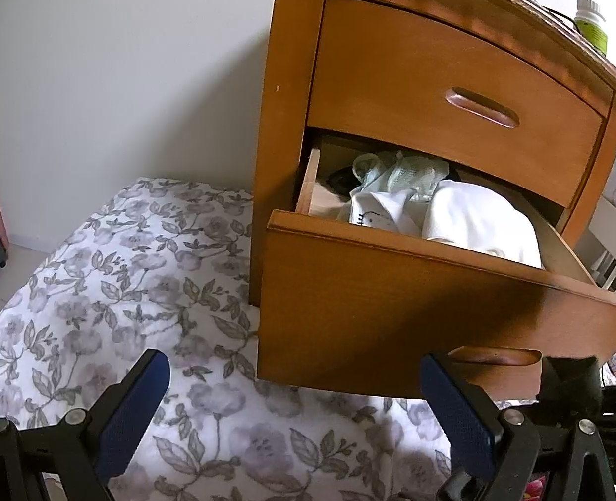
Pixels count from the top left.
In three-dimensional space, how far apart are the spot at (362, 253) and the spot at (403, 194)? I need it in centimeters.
16.6 centimeters
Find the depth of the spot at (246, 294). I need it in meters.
0.469 meters
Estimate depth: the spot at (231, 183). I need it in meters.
0.773 meters
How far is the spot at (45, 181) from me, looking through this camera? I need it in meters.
0.807 meters
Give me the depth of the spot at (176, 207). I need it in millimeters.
643 millimeters
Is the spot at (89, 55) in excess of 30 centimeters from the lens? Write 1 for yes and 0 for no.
1
